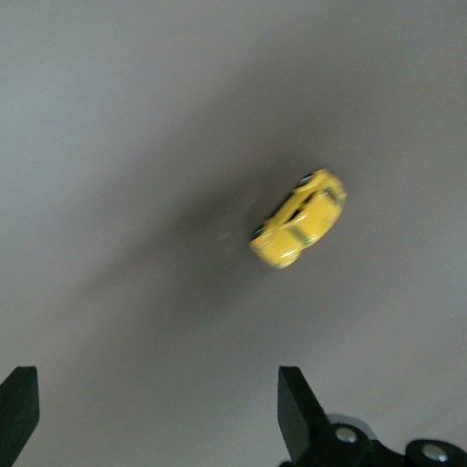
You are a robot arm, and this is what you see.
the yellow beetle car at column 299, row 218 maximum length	113 millimeters
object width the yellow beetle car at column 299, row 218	50 millimeters
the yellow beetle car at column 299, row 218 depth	389 millimeters
